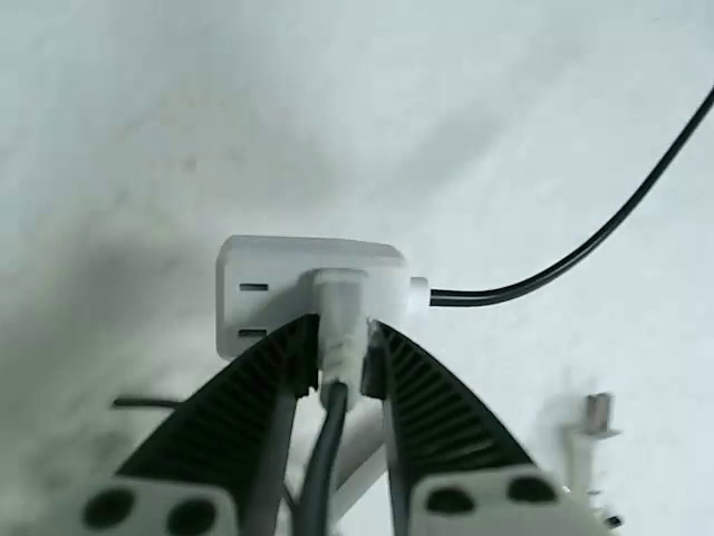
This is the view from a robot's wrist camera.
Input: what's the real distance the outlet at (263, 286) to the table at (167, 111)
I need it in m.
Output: 0.100 meters
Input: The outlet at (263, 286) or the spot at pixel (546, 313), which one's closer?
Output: The outlet at (263, 286)
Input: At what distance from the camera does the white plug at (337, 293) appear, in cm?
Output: 13.5 centimeters
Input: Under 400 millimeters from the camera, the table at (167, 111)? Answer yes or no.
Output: Yes
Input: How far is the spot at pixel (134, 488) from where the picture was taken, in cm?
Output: 7.5 centimeters
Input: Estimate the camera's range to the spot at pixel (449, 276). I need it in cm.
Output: 21.7 centimeters
